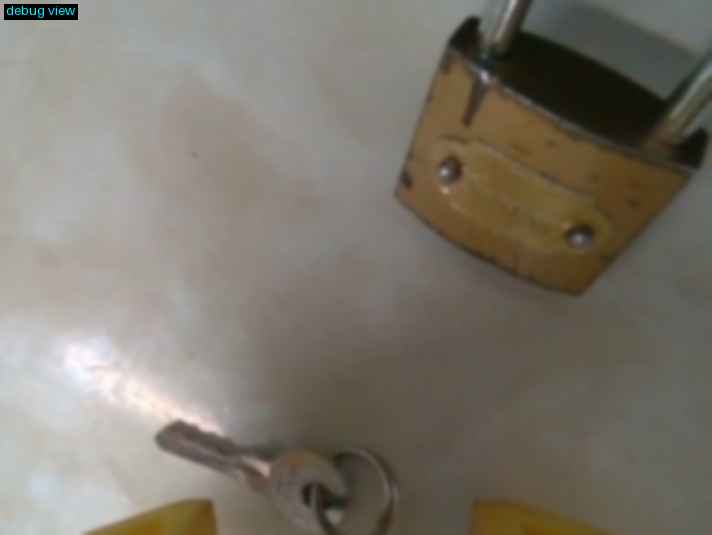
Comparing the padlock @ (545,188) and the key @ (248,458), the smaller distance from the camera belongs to the padlock.
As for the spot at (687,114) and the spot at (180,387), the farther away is the spot at (180,387).
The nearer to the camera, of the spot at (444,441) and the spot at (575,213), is the spot at (575,213).
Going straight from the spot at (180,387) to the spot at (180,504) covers 1 inch.
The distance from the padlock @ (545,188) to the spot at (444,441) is 2 inches.
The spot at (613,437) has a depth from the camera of 4 inches.
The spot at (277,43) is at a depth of 4 inches.
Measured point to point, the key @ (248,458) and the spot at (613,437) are 2 inches apart.
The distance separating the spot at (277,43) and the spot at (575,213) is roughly 2 inches.
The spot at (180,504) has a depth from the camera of 3 inches.
